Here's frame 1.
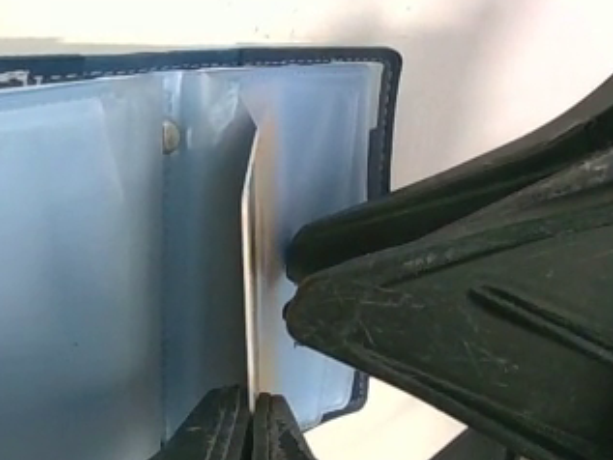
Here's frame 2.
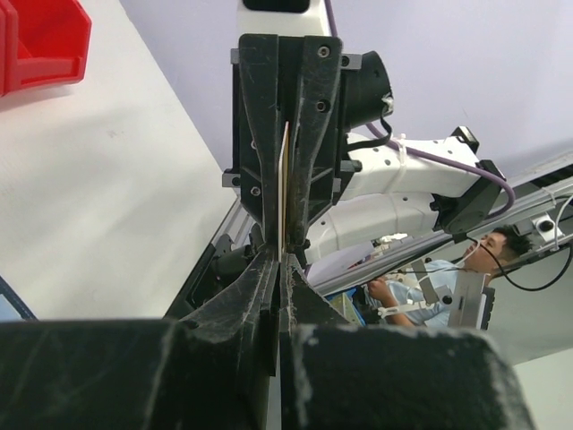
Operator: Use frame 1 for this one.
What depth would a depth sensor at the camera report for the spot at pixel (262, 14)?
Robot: 16.2 centimeters
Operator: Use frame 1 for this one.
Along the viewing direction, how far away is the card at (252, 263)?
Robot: 16.1 centimeters
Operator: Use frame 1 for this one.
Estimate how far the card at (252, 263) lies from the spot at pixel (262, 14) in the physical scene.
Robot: 5.2 centimeters
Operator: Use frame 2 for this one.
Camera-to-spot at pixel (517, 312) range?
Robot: 234.7 centimeters
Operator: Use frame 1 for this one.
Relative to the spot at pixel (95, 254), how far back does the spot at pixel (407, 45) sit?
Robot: 8.1 centimeters
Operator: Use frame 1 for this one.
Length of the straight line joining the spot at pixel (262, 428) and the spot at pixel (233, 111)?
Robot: 6.7 centimeters
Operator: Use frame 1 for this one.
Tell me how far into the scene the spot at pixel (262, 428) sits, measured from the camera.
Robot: 11.4 centimeters
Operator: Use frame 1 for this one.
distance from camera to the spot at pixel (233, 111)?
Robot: 15.4 centimeters
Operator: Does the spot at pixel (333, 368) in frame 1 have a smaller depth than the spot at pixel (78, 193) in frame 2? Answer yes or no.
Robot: yes
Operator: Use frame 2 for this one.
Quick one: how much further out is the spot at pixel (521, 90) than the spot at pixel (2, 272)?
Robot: 47.8 centimeters
